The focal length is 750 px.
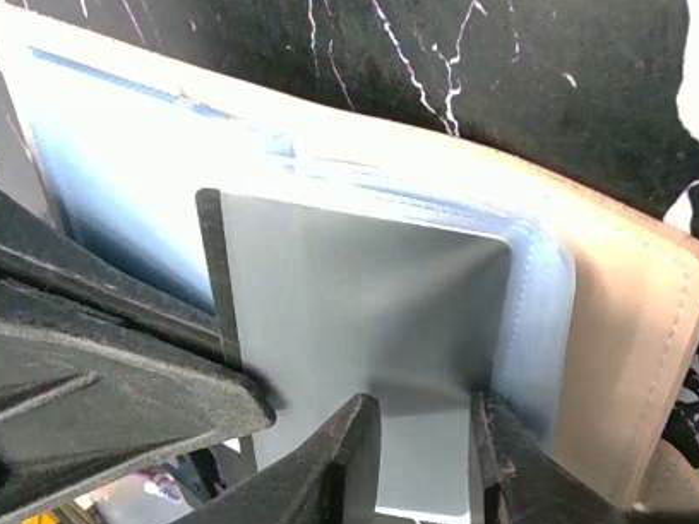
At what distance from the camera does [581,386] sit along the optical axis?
0.124 metres

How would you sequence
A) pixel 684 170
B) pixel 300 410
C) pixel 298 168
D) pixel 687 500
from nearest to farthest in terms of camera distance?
pixel 684 170 < pixel 687 500 < pixel 298 168 < pixel 300 410

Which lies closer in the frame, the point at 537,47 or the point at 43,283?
the point at 537,47

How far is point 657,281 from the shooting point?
10.2 centimetres

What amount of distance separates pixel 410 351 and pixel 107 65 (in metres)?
0.092

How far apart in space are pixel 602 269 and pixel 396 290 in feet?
0.138

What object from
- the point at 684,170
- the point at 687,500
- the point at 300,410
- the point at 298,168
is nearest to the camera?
the point at 684,170

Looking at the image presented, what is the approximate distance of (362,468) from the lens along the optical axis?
131 millimetres

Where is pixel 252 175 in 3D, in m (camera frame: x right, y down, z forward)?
(-0.017, -0.016, 0.143)

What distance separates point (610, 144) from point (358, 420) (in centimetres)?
6.3

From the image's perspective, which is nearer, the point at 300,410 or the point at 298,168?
the point at 298,168

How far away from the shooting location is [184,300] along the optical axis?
0.181 m

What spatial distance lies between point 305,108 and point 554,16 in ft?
0.185

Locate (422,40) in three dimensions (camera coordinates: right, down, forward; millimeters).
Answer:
(11, -34, 116)

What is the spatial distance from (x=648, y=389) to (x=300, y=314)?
2.68 inches

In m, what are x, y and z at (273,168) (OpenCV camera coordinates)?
(-0.014, -0.017, 0.145)

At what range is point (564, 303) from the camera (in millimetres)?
117

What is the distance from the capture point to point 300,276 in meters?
0.144

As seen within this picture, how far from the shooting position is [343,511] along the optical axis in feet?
0.356

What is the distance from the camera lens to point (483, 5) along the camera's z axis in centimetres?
10.4

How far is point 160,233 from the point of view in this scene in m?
0.183

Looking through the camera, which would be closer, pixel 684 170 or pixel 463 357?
pixel 684 170
